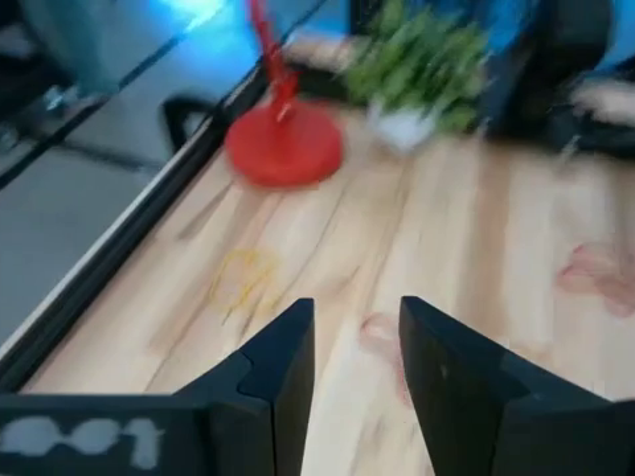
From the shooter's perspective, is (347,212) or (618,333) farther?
(347,212)

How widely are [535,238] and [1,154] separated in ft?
7.39

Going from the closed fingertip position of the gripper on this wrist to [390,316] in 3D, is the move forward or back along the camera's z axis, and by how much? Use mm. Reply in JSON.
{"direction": "forward", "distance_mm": 282}

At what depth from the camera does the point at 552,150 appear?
1.769 feet

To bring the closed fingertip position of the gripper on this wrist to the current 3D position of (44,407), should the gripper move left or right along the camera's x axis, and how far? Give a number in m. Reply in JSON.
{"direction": "left", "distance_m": 0.034}

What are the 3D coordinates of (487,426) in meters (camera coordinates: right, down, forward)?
(0.025, 0.028, 0.063)

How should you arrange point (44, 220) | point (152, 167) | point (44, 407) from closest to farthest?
point (44, 407)
point (44, 220)
point (152, 167)

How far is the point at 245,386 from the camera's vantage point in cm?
6.2

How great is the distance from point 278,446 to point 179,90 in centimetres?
247.9

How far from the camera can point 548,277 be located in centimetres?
41.9

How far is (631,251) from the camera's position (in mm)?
439

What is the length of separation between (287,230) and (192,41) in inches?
102.58

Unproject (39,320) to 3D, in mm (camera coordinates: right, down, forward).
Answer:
(-244, 72, 373)

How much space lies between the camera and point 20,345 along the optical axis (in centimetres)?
35.8

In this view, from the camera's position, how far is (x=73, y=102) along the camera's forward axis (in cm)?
216.5

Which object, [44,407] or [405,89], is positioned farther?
[405,89]

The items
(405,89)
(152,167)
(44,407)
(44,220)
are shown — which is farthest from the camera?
(152,167)

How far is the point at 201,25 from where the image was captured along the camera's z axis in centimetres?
278.8

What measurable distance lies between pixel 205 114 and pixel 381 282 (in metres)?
0.32

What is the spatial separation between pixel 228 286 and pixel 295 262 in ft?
0.23

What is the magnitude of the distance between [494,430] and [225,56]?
9.036ft

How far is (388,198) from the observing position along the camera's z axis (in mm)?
493

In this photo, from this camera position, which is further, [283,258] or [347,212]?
[347,212]

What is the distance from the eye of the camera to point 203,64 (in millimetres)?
2466

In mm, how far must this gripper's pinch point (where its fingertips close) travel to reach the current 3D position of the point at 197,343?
300

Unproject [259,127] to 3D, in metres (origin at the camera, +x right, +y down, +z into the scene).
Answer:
(-0.072, -0.138, 0.538)

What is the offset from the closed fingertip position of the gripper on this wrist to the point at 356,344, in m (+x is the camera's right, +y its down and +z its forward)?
(0.023, 0.073, 0.265)
